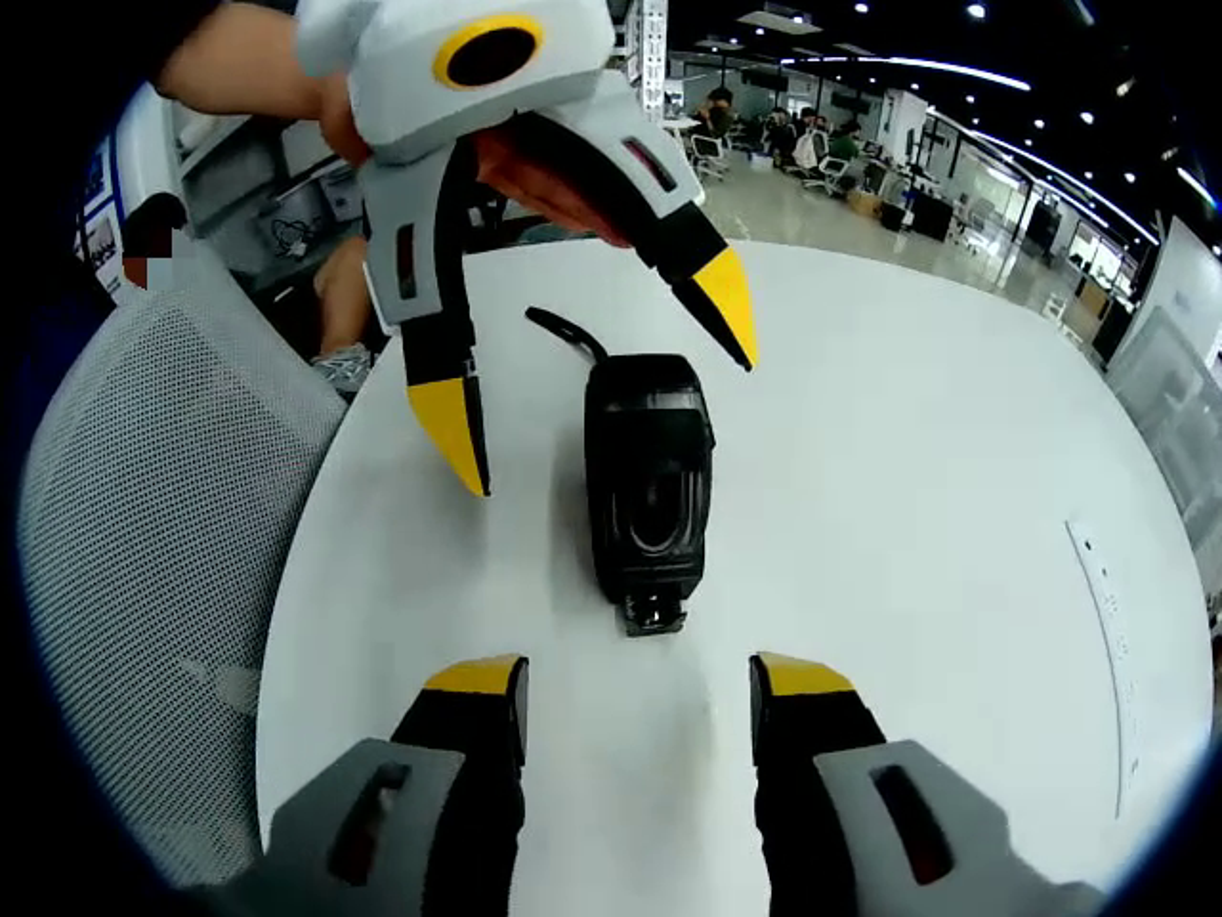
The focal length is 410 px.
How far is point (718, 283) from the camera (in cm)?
13.4
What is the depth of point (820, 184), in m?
3.585
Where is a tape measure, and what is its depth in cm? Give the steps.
Location: (650, 478)
Opposite edges: (586, 473), (712, 440)
Size in pixels = √((712 - 586)² + (473 - 440)²) = 130 px
Actual size ≈ 4.4 cm
Distance from the camera = focal length · actual size / size in pixels = 410 · 4.4 / 130 = 13.9 cm
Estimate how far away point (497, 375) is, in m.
0.271
